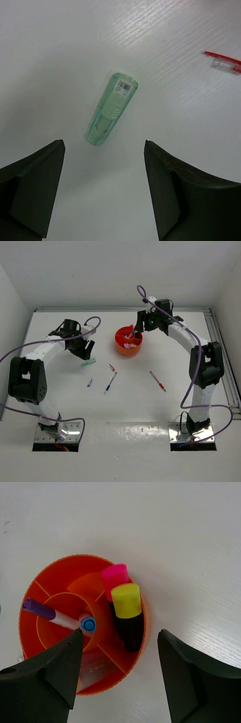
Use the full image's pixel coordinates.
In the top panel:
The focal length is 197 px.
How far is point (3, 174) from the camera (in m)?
0.084
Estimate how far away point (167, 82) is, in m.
0.212
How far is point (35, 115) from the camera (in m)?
0.217
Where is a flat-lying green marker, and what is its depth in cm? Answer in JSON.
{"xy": [112, 108], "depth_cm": 20.6}
